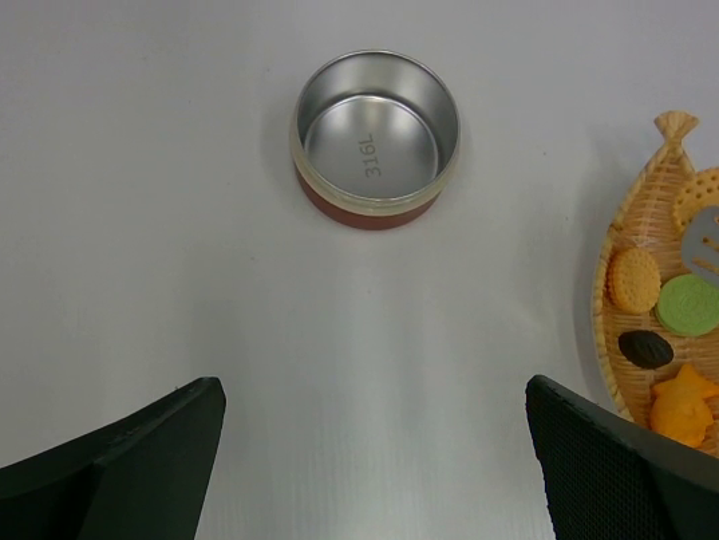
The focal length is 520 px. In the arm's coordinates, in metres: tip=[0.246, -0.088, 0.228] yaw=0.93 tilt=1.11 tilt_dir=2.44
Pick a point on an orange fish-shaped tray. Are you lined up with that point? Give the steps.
Orange fish-shaped tray: pixel (608, 335)
Spot straight below the gripper: (341, 423)
Error right in the image ~ 0.187 m
Error up in the image ~ 0.059 m
Image right, in the arm's axes = (cos(yaw), sin(yaw)) = (cos(0.93), sin(0.93)) = (0.598, 0.802)
Image up, in the arm's axes = (-sin(yaw), cos(yaw)) = (-0.802, 0.598)
Move = error right * image right + error up * image up = 0.187 * (0.598, 0.802) + 0.059 * (-0.802, 0.598) = (0.065, 0.185) m
New position = tip + move = (0.246, -0.088) + (0.065, 0.185) = (0.311, 0.097) m
Distance to move = sqrt(0.065**2 + 0.185**2) = 0.196 m
Lined up (within 0.02 m)? 0.196 >= 0.02, so no
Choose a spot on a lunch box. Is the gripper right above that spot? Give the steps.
Lunch box: pixel (375, 131)
Spot straight below the gripper: (341, 423)
Error right in the image ~ 0.022 m
Error up in the image ~ 0.208 m
Image right, in the arm's axes = (cos(yaw), sin(yaw)) = (cos(0.93), sin(0.93)) = (0.598, 0.802)
Image up, in the arm's axes = (-sin(yaw), cos(yaw)) = (-0.802, 0.598)
Move = error right * image right + error up * image up = 0.022 * (0.598, 0.802) + 0.208 * (-0.802, 0.598) = (-0.154, 0.142) m
New position = tip + move = (0.246, -0.088) + (-0.154, 0.142) = (0.092, 0.054) m
Distance to move = sqrt((-0.154)**2 + 0.142**2) = 0.209 m
Lined up (within 0.02 m)? 0.209 >= 0.02, so no
